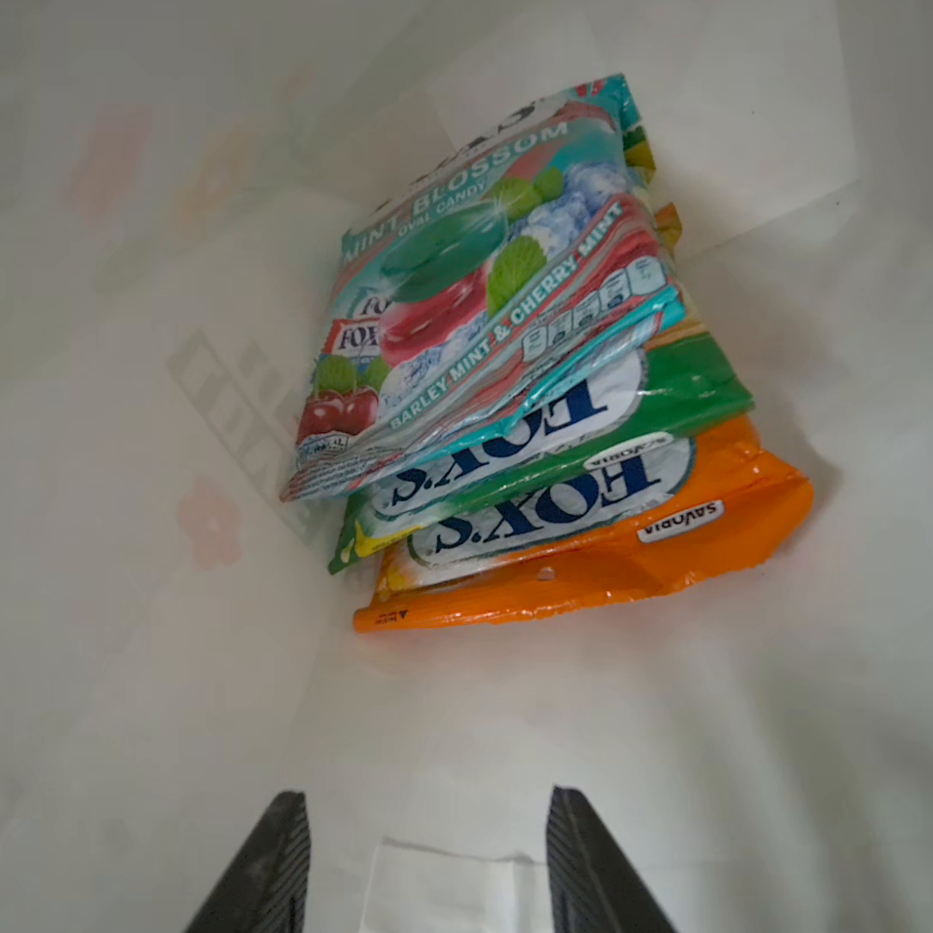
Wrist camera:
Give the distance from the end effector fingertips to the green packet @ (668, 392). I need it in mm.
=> Around 116 millimetres to the green packet @ (668, 392).
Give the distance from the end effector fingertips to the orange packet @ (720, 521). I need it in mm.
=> Around 113 millimetres to the orange packet @ (720, 521).
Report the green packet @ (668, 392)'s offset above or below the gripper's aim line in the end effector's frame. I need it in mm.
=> The gripper should go 41 millimetres up.
